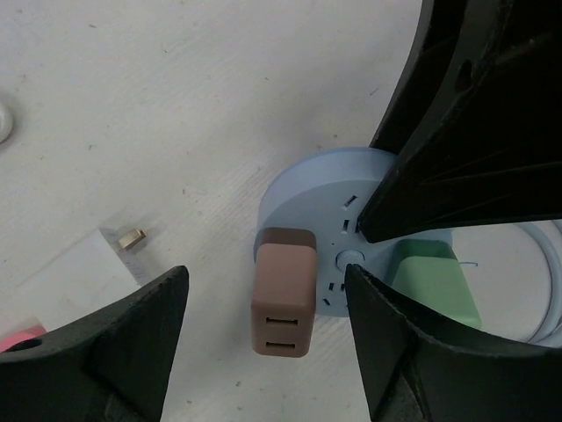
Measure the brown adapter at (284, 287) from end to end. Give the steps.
Actual span ≈ 5.5 cm
Edge pixels: (280, 355), (288, 228)
Span in pixels = √((288 − 280)² + (355 − 228)²) = 127 px
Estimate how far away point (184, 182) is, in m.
0.236
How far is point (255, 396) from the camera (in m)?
0.225
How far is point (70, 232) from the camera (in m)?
0.225
